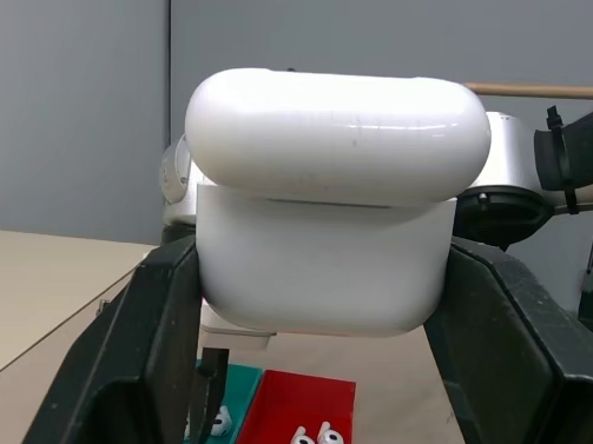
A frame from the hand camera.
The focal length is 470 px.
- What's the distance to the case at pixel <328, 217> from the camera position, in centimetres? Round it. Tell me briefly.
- In this image, the depth of the case at pixel <328, 217> is roughly 9 cm.
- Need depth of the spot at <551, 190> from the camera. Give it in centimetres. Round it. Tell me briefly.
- The estimated depth of the spot at <551, 190> from the camera is 29 cm.
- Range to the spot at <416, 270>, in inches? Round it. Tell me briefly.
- The depth of the spot at <416, 270> is 3 in.
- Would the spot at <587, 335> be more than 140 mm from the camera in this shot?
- No.
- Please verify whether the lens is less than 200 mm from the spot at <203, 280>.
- Yes.
